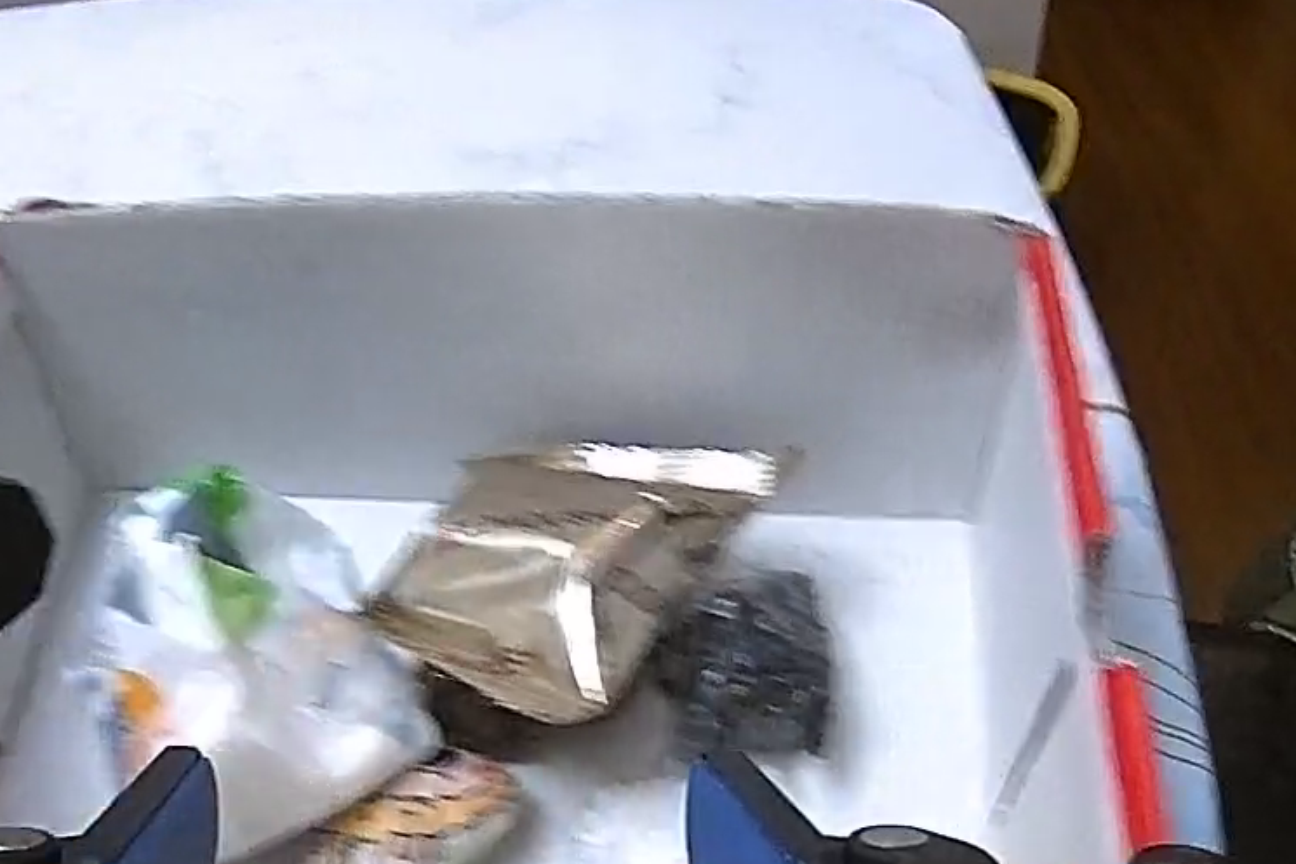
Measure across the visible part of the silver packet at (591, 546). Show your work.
Actual size ≈ 6.3 cm
Endpoints: (474, 460), (676, 609)
Size in the image = √((676 − 474)² + (609 − 460)²) = 251 px
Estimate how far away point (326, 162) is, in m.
0.510
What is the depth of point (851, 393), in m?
0.327
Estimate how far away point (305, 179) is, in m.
0.505
